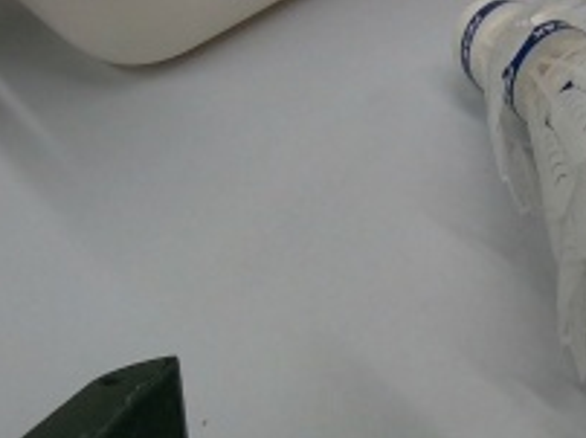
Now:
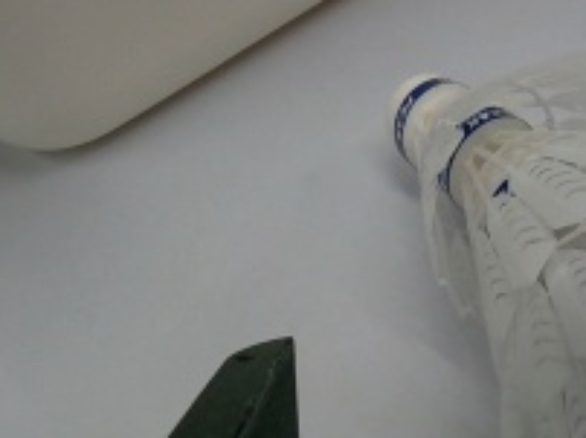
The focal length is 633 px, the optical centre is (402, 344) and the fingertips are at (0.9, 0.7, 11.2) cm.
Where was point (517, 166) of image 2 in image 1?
[580, 65]
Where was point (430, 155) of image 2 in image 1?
[496, 66]
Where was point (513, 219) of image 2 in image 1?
[575, 108]
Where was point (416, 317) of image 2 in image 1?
[475, 220]
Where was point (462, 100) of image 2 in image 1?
[527, 16]
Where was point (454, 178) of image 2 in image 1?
[518, 89]
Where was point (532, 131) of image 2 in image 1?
out of view
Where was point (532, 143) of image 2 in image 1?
out of view
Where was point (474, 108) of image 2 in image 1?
[538, 22]
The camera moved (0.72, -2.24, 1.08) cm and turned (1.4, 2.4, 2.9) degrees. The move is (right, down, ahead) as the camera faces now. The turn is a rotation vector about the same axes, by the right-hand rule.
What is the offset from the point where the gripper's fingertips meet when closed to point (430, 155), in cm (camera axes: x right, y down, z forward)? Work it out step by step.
Same point in image 1: (496, 66)
Lens distortion: small
Corrected for the turn = (496, 66) rotated by (-1.4, -2.4, -2.9) degrees = (455, 82)
Parallax in y = 82 − 155 = -73 px
Pixels from centre = 82 − 344 = -262 px
Depth = (focal length × move down − pixels from centre × move ahead) / parallax = (633 × (-2.24) − (-262) × 1.08) / (-73) = (-1417.92 − (-282.96)) / (-73) = -1134.96 / (-73) = 15.5 cm
Right of the camera = (x − centre x) × depth / focal length = (430 − 402) × 15.5 / 633 = 0.7 cm
Down from the camera = (y − centre y) × depth / focal length = (155 − 344) × 15.5 / 633 = -4.6 cm
Offset = (right, down, depth) − fingertips = (0.7, -4.6, 15.5) − (0.9, 0.7, 11.2) = (-0.2, -5.3, 4.3) cm
Between the fingers? no
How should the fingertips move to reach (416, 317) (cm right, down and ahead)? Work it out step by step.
Same point in image 1: (475, 220)
Lens distortion: small
Corrected for the turn = (475, 220) rotated by (-1.4, -2.4, -2.9) degrees = (442, 234)
Parallax in y = 234 − 317 = -83 px
Pixels from centre = 234 − 344 = -110 px
Depth = (focal length × move down − pixels from centre × move ahead) / parallax = (633 × (-2.24) − (-110) × 1.08) / (-83) = (-1417.92 − (-118.8)) / (-83) = -1299.12 / (-83) = 15.7 cm
Right of the camera = (x − centre x) × depth / focal length = (416 − 402) × 15.7 / 633 = 0.3 cm
Down from the camera = (y − centre y) × depth / focal length = (317 − 344) × 15.7 / 633 = -0.7 cm
Offset = (right, down, depth) − fingertips = (0.3, -0.7, 15.7) − (0.9, 0.7, 11.2) = (-0.6, -1.4, 4.5) cm
Between the fingers? no
